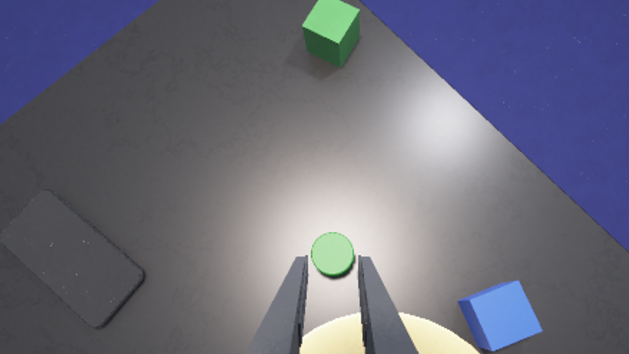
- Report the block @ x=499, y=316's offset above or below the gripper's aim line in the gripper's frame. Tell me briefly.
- Roughly 6 in down.
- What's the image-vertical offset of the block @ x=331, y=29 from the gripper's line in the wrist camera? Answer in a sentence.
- Offset is 2 in up.
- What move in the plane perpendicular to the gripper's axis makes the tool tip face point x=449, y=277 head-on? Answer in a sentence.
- Shift 4 in right and 6 in down.
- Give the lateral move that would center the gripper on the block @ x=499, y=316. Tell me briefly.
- Around 5 in right.
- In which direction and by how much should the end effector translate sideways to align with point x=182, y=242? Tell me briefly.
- Should be 6 in left.
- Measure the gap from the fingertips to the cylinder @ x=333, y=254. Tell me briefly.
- Looks like 10 in.
